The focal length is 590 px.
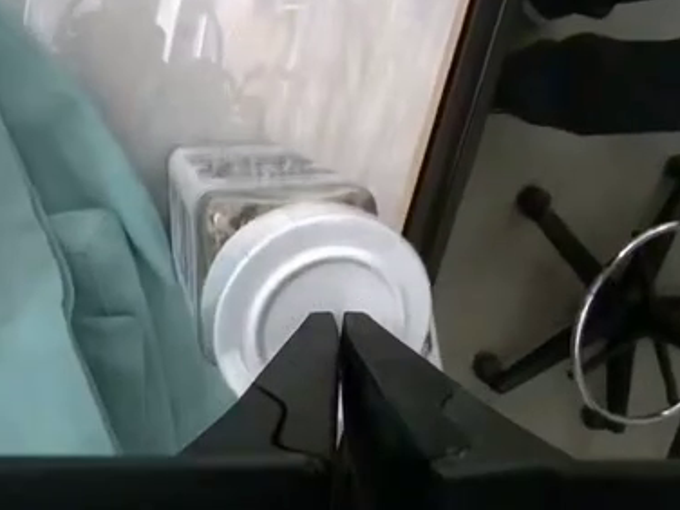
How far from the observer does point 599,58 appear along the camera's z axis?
0.831 meters

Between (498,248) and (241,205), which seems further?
(498,248)

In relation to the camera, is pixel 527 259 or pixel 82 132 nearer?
pixel 82 132

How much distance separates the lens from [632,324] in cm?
129.1

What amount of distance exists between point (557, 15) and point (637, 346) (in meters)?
0.761

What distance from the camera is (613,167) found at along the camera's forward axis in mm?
1298

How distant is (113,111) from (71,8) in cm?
3.4

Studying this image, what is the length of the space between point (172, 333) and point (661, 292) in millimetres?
1416

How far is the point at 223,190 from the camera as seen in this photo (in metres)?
0.144

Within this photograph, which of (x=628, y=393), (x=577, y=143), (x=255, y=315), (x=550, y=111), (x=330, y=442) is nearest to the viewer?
(x=330, y=442)

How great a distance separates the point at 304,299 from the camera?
11.3 cm

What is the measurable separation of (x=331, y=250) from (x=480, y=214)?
3.750 feet

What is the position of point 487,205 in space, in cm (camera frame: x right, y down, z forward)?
(29.5, -10.1, 121.6)

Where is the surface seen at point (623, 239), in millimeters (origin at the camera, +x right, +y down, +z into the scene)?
(628, -35, 1364)

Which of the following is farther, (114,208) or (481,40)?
(481,40)

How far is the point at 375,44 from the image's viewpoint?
221mm

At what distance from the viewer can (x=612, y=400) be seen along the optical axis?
1400 millimetres

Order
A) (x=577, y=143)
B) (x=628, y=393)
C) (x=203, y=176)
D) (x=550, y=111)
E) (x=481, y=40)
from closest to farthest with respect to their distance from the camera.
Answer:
(x=203, y=176)
(x=481, y=40)
(x=550, y=111)
(x=577, y=143)
(x=628, y=393)

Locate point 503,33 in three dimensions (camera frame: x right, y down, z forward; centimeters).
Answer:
(6.5, -8.8, 23.7)

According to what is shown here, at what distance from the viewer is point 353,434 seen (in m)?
0.091

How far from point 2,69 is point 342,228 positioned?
0.127m

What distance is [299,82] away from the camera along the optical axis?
0.213 metres
